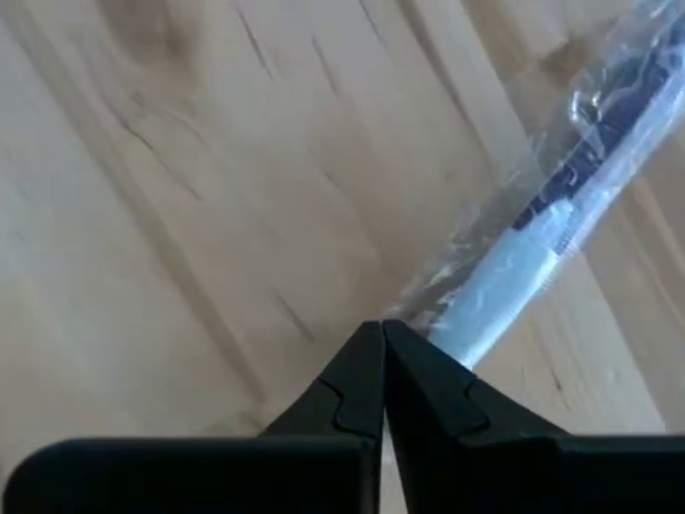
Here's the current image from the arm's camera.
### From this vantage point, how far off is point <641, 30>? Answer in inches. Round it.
4 inches

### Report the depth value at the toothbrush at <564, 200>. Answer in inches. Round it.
4 inches

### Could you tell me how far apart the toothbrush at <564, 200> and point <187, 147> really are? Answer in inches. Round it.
3 inches

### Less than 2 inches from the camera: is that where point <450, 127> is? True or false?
false

